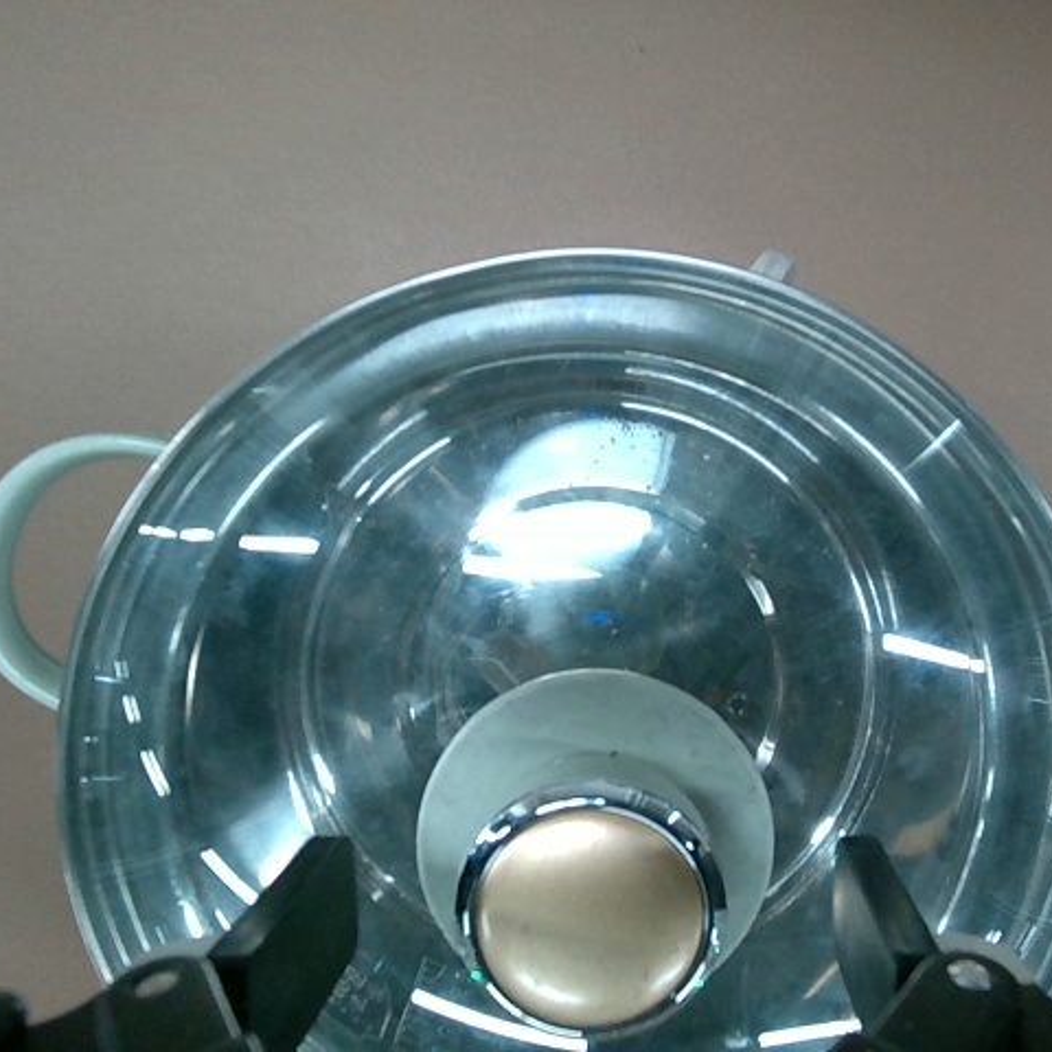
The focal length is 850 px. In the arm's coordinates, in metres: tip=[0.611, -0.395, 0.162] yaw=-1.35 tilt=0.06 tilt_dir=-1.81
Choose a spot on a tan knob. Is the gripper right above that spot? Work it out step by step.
Tan knob: at (590, 910)
Going straight down, the gripper lands at: (595, 856)
Gap right in the image ≈ -0.001 m
Gap up in the image ≈ 0.004 m
Image right, in the arm's axes = (cos(yaw), sin(yaw)) = (cos(-1.35), sin(-1.35)) = (0.219, -0.976)
Image up, in the arm's axes = (-sin(yaw), cos(yaw)) = (0.976, 0.219)
Move = gap right * image right + gap up * image up = -0.001 * (0.219, -0.976) + 0.004 * (0.976, 0.219) = (0.004, 0.002) m
Goal = tip + move = (0.611, -0.395) + (0.004, 0.002) = (0.615, -0.393) m
Length of the move = sqrt(0.004^2 + 0.002^2) = 0.004 m
Lined up (within 0.02 m)? 0.004 < 0.02, so yes
